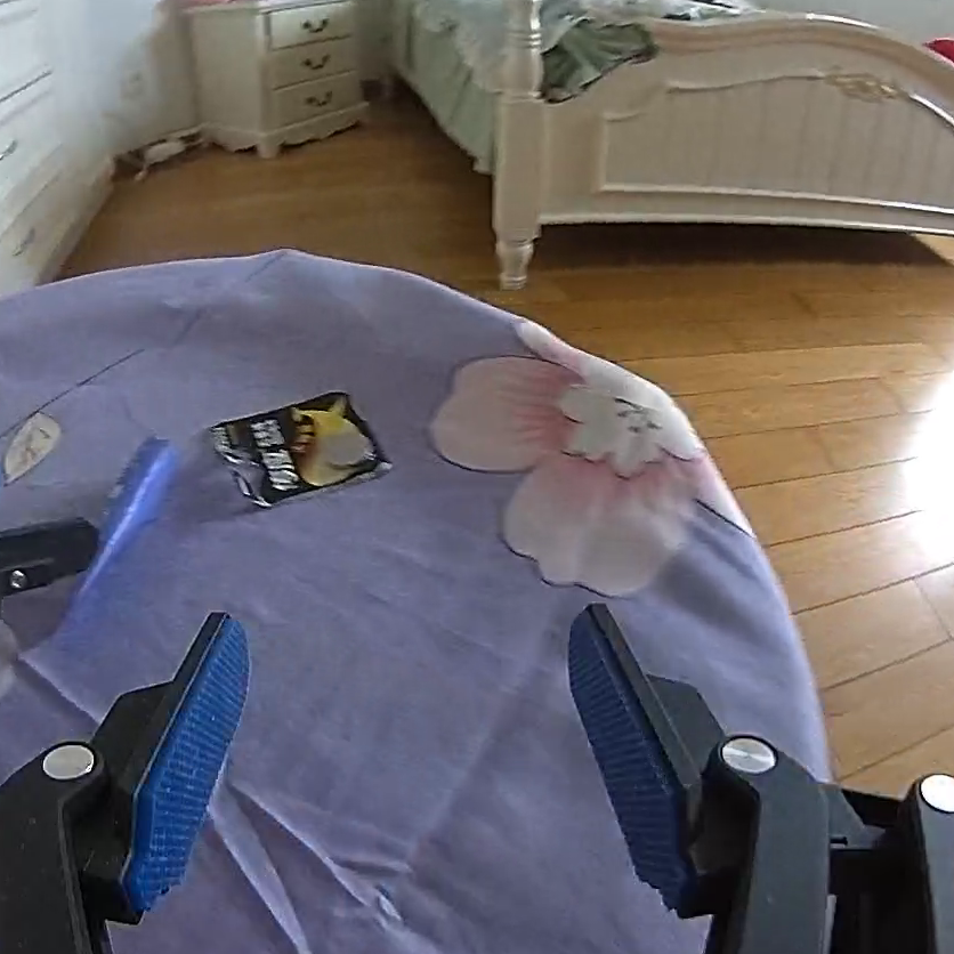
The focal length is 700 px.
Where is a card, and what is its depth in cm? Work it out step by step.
Position in the image: (305, 449)
Edge pixels: (227, 469), (370, 429)
Span in the image = √((370 - 227)² + (469 - 429)²) = 148 px
Physical span ≈ 6.1 cm
Depth = focal length · physical span / span in the image = 700 · 6.1 / 148 = 28.9 cm
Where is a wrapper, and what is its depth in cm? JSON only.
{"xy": [134, 511], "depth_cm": 25.2}
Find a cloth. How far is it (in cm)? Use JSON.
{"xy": [425, 831], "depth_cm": 16.6}
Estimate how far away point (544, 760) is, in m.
0.18
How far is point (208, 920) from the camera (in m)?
0.15
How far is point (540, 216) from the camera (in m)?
1.45
